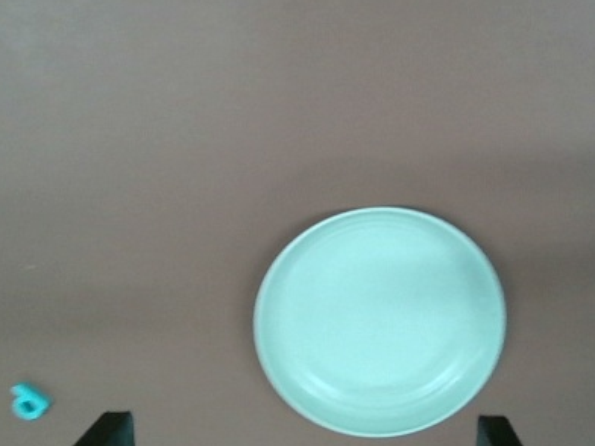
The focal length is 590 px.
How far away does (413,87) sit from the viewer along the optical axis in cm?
44.1

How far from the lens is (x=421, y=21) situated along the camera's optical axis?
429 mm

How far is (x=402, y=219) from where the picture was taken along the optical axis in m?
0.46

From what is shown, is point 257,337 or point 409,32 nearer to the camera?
point 409,32

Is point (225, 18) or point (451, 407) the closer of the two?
point (225, 18)

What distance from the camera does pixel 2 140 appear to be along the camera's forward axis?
47.7 cm

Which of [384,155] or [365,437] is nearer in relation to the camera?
[384,155]

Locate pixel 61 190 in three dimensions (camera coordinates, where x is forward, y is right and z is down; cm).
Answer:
(48.4, -18.7, -2.6)

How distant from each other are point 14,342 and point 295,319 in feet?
0.79

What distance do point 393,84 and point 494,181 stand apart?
110mm

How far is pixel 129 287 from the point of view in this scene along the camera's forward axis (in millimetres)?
500

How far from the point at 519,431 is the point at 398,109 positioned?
0.994 ft

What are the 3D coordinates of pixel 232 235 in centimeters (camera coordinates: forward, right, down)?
(48.1, -5.1, 1.0)

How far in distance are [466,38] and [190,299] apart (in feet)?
0.99

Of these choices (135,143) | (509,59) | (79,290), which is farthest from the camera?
(79,290)

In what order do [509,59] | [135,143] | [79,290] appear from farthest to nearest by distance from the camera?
[79,290], [135,143], [509,59]

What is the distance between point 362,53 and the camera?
17.25 inches

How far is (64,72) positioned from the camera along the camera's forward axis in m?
0.46

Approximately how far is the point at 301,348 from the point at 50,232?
0.22m

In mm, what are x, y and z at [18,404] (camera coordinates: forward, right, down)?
(527, -238, 156)

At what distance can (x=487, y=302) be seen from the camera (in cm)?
46.0

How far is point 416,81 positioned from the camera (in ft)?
1.44

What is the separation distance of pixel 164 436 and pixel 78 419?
0.08m
